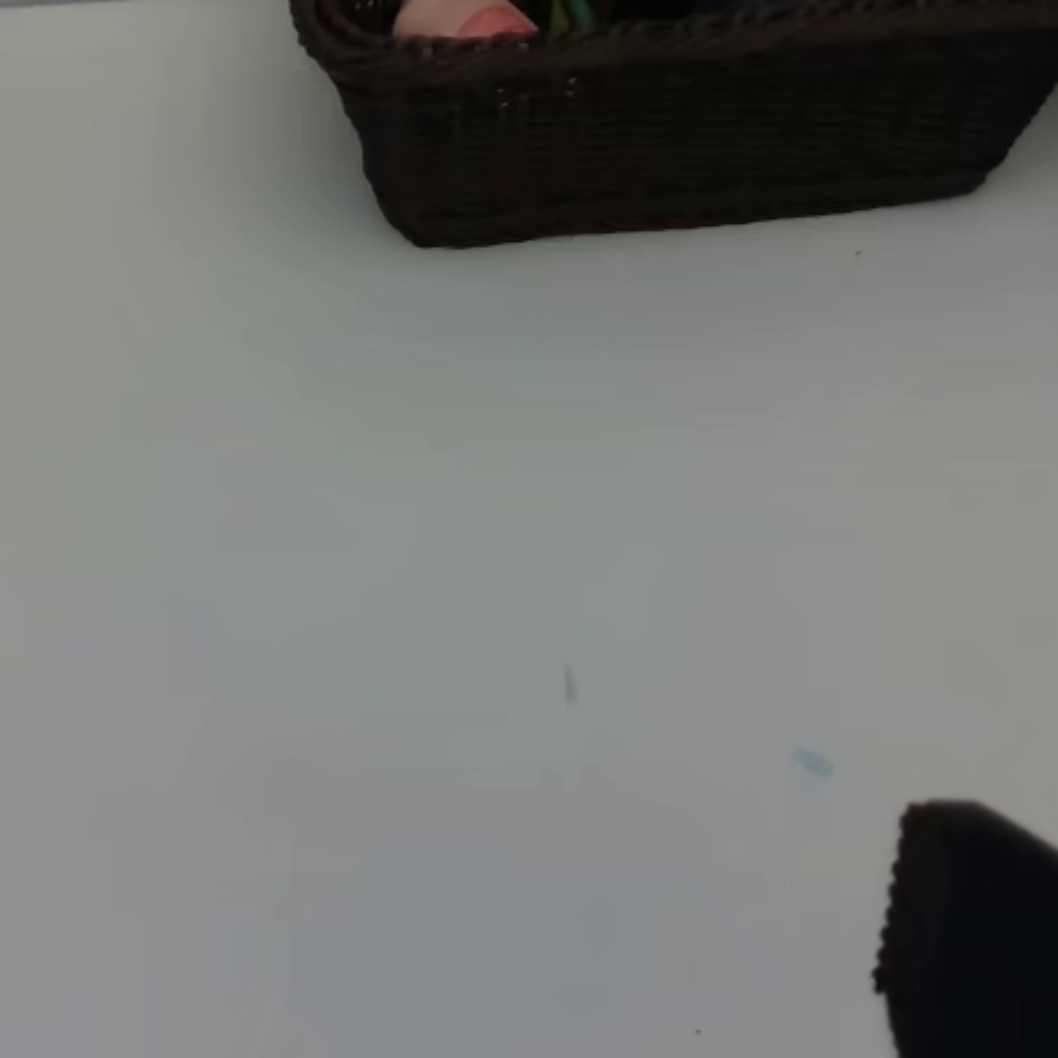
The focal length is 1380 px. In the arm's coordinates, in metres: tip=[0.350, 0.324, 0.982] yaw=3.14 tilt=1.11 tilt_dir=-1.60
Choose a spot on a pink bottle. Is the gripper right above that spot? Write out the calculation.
Pink bottle: at (454, 5)
Where the gripper would land: below the image
Error right in the image ~ 0.034 m
Error up in the image ~ 0.394 m
Image right, in the arm's axes = (cos(yaw), sin(yaw)) = (cos(3.14), sin(3.14)) = (-1.000, 0.002)
Image up, in the arm's axes = (-sin(yaw), cos(yaw)) = (-0.002, -1.000)
Move = error right * image right + error up * image up = 0.034 * (-1.000, 0.002) + 0.394 * (-0.002, -1.000) = (-0.035, -0.394) m
New position = tip + move = (0.350, 0.324) + (-0.035, -0.394) = (0.315, -0.070) m
Length of the move = sqrt((-0.035)**2 + (-0.394)**2) = 0.396 m
Lined up (within 0.02 m)? 0.396 >= 0.02, so no
